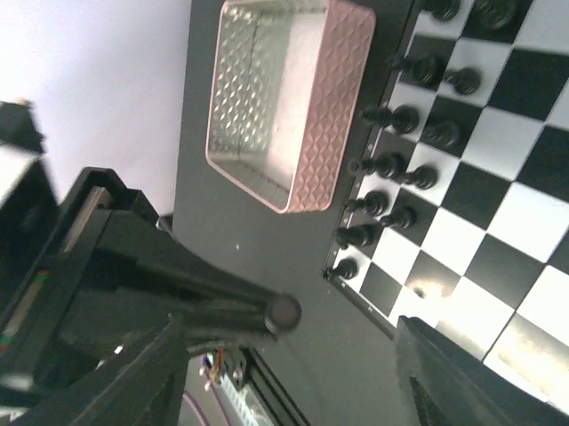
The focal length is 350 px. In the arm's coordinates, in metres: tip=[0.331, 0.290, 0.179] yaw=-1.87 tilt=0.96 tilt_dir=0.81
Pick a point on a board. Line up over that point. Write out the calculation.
Board: pixel (478, 268)
Spot straight below the gripper: (513, 259)
Error right in the picture ~ -0.019 m
Error up in the picture ~ -0.008 m
Picture right, in the arm's axes = (cos(yaw), sin(yaw)) = (cos(-1.87), sin(-1.87)) = (-0.295, -0.956)
Picture up, in the arm's axes = (-sin(yaw), cos(yaw)) = (0.956, -0.295)
Move = error right * picture right + error up * picture up = -0.019 * (-0.295, -0.956) + (-0.008) * (0.956, -0.295) = (-0.002, 0.021) m
New position = tip + move = (0.331, 0.290) + (-0.002, 0.021) = (0.329, 0.311) m
Distance to move = sqrt((-0.002)**2 + 0.021**2) = 0.021 m
Lined up before the move (within 0.02 m)? 0.021 >= 0.02, so no
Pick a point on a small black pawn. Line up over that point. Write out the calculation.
Small black pawn: pixel (465, 79)
Spot straight below the gripper: (513, 259)
Error right in the picture ~ -0.026 m
Error up in the picture ~ 0.100 m
Picture right, in the arm's axes = (cos(yaw), sin(yaw)) = (cos(-1.87), sin(-1.87)) = (-0.295, -0.956)
Picture up, in the arm's axes = (-sin(yaw), cos(yaw)) = (0.956, -0.295)
Move = error right * picture right + error up * picture up = -0.026 * (-0.295, -0.956) + 0.100 * (0.956, -0.295) = (0.103, -0.005) m
New position = tip + move = (0.331, 0.290) + (0.103, -0.005) = (0.434, 0.285) m
Distance to move = sqrt(0.103**2 + (-0.005)**2) = 0.103 m
Lined up before the move (within 0.02 m)? 0.103 >= 0.02, so no
